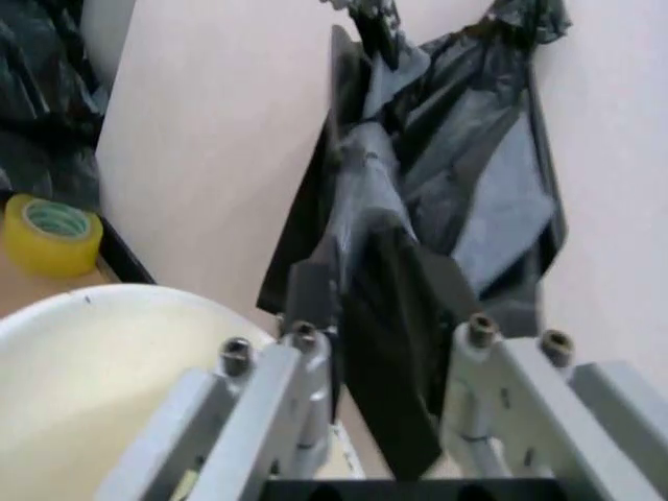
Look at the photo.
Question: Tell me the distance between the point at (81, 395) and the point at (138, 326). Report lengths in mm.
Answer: 50 millimetres

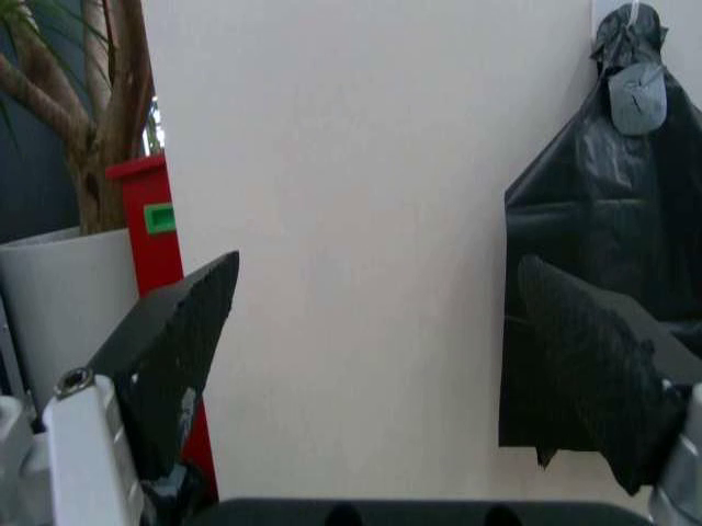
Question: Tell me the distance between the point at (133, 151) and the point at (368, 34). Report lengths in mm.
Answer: 664 millimetres

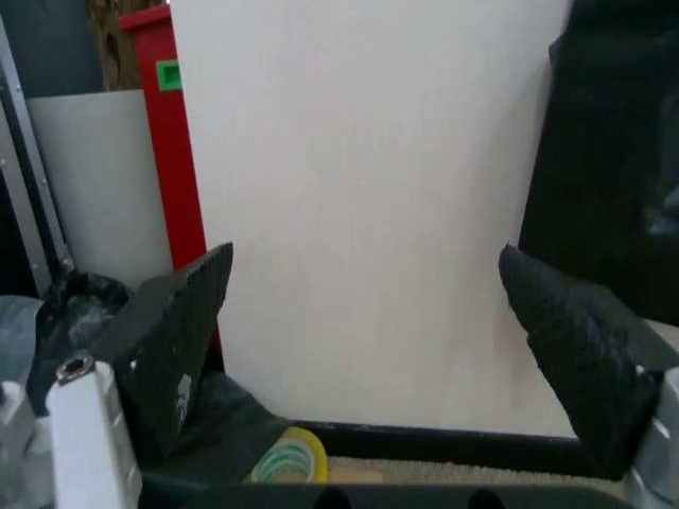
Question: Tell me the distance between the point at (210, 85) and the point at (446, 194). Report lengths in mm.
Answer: 353 millimetres

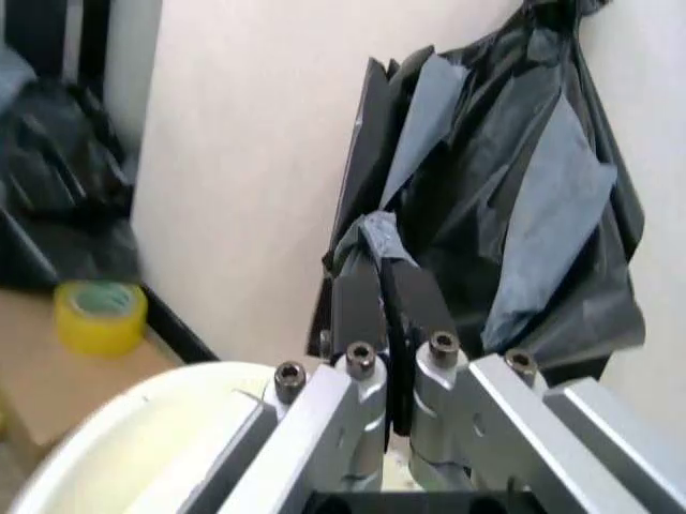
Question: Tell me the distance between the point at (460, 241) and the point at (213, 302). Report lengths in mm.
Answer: 452 millimetres

